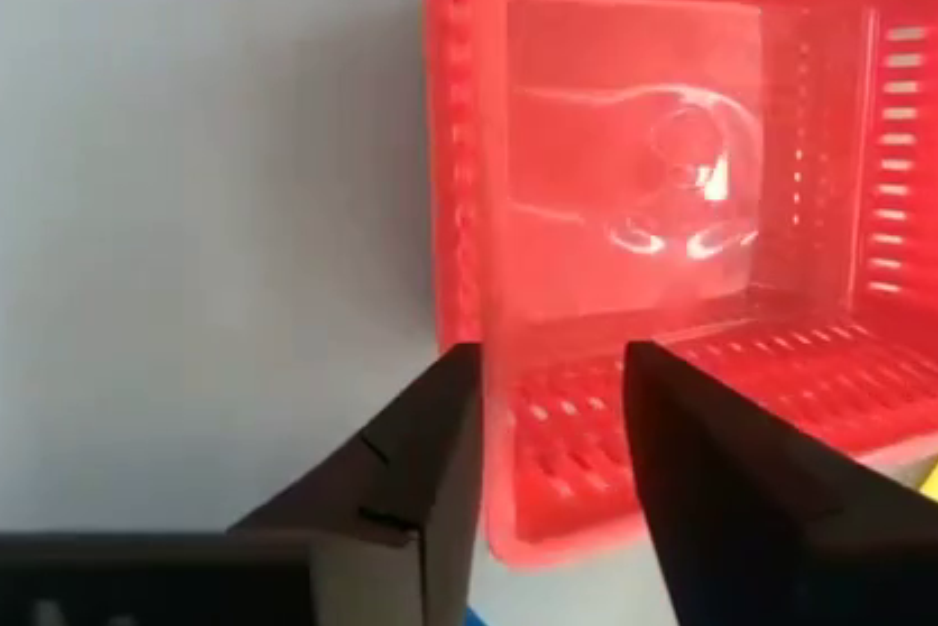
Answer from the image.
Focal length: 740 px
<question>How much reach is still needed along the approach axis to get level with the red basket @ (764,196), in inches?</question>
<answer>3.9in</answer>
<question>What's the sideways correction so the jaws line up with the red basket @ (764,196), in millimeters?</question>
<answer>62mm to the right</answer>
